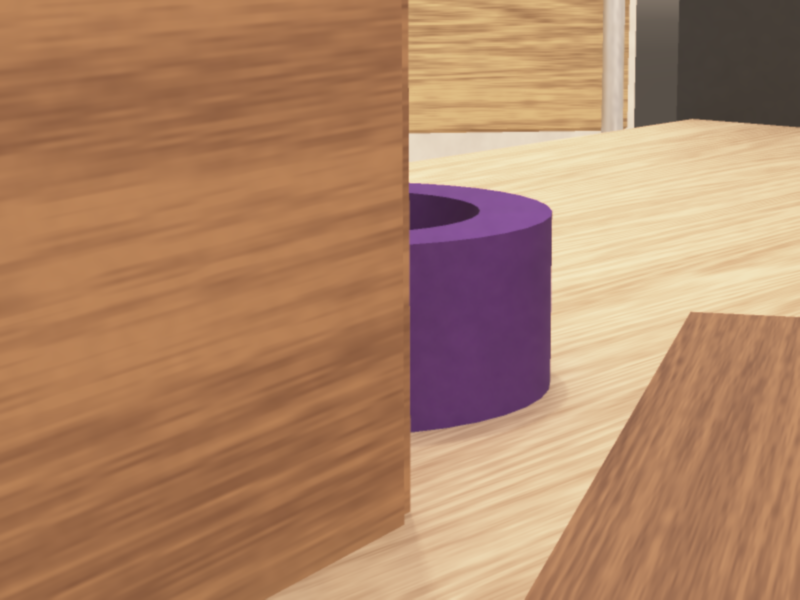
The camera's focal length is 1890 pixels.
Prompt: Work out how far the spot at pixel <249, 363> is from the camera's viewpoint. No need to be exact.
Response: 14 inches

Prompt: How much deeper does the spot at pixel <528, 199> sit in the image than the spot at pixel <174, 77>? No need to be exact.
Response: 9 inches

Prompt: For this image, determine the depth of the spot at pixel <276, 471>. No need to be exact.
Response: 14 inches

